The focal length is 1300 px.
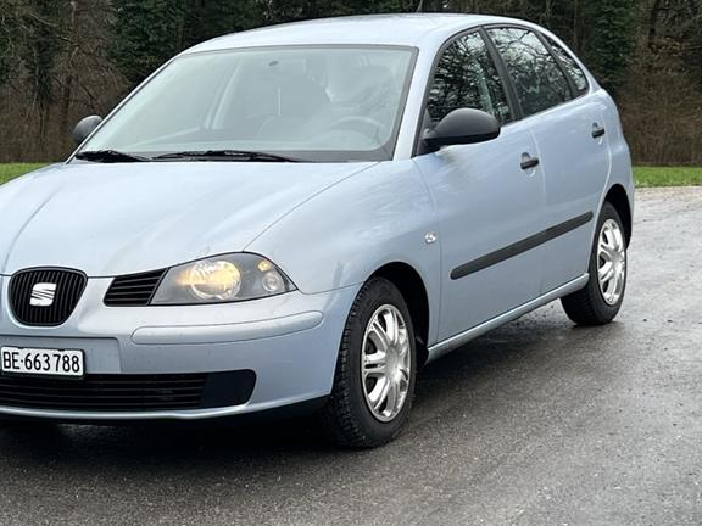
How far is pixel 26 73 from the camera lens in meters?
44.7

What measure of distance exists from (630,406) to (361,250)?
5.33ft

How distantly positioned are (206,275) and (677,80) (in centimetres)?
4413

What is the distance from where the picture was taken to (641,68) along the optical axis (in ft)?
155

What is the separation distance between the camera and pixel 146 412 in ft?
15.6

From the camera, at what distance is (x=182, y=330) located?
15.2 ft

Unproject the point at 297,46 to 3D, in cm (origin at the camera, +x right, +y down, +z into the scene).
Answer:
(-27, -108, 644)

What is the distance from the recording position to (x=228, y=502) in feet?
15.3

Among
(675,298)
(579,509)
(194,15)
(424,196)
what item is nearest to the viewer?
(579,509)

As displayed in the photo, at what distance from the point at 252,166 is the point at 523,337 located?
2600 millimetres

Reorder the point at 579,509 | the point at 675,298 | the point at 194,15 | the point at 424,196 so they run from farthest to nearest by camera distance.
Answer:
the point at 194,15 > the point at 675,298 > the point at 424,196 > the point at 579,509

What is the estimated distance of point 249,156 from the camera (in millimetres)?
5669

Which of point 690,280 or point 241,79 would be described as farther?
point 690,280

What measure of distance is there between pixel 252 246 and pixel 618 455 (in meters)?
1.66

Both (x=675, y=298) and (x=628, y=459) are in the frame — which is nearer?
(x=628, y=459)

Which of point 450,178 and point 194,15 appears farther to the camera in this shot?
point 194,15

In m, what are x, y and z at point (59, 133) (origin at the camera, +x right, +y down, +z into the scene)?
(-8.89, -3.96, 39.39)

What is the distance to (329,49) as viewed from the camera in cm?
636

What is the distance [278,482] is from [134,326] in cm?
81

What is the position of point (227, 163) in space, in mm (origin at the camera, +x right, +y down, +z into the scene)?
(-532, -428, 5566)

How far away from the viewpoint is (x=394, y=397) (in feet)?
17.6

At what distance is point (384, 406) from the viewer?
17.5ft

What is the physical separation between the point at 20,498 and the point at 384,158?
2.04 metres
